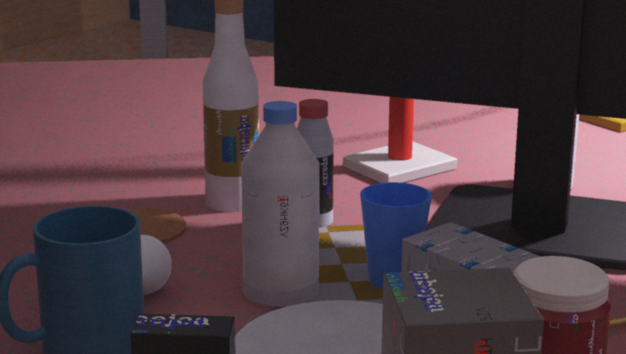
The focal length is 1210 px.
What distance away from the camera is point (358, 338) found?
102.2cm

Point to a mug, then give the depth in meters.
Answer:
[82, 281], 0.947 meters

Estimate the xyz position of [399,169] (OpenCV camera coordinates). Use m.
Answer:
(0.100, -0.008, 1.402)

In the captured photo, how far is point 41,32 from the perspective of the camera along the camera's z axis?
4.939 m

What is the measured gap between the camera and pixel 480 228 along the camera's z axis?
1.242 meters

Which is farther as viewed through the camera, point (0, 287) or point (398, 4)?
point (398, 4)

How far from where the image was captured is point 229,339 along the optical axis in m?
0.830

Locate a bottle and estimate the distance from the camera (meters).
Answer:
(280, 212), 1.059 meters

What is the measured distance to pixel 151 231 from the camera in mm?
1252

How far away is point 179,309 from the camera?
3.569 ft

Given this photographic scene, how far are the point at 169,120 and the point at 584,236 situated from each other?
637 millimetres

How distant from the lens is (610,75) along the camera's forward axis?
1.192m

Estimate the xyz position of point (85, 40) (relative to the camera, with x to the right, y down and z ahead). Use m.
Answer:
(-0.935, -0.562, 4.974)

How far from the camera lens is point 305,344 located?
1.013 metres

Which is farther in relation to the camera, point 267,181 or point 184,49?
point 184,49

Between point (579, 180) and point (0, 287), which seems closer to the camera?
point (0, 287)

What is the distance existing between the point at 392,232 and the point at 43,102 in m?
0.783

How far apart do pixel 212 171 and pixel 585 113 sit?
398 millimetres

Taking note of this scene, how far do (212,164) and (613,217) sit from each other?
429 mm
